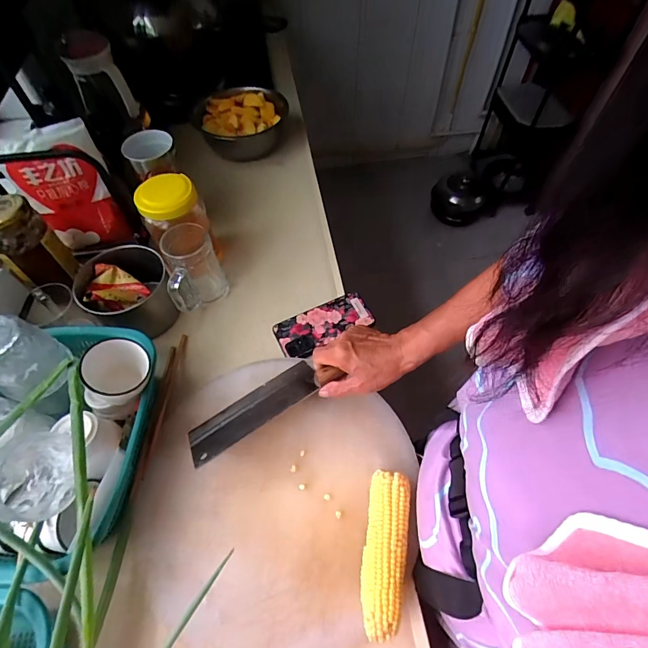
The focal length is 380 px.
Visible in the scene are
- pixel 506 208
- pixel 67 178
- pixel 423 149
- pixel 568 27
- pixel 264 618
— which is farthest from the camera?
pixel 423 149

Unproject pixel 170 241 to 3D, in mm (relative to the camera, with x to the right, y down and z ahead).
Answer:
(-255, -138, 633)

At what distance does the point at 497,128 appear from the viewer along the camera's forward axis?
2.20 metres

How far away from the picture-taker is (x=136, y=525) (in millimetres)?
478

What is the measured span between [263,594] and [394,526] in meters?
0.17

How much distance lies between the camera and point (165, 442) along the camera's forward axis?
0.54 m

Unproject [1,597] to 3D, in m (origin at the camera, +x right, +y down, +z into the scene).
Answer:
(-0.331, 0.281, 0.391)

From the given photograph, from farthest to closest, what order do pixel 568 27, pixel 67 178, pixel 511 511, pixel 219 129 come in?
pixel 568 27
pixel 219 129
pixel 67 178
pixel 511 511

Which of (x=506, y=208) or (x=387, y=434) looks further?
(x=506, y=208)

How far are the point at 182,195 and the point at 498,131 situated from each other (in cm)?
223.8

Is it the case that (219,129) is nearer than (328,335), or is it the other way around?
(328,335)

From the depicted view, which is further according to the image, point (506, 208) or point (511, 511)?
point (506, 208)

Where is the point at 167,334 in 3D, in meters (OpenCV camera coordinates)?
(-0.265, 0.018, 0.642)

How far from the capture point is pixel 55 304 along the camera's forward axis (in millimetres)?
649

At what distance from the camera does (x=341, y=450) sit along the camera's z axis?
528 millimetres

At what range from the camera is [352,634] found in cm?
41.8

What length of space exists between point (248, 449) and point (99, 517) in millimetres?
186

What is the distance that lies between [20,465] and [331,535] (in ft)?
1.27

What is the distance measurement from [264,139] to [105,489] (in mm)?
787

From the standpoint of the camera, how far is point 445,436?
0.43 meters

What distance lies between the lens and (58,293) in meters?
0.67

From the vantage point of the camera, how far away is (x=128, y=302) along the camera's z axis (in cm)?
62.2

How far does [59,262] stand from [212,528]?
0.51 metres
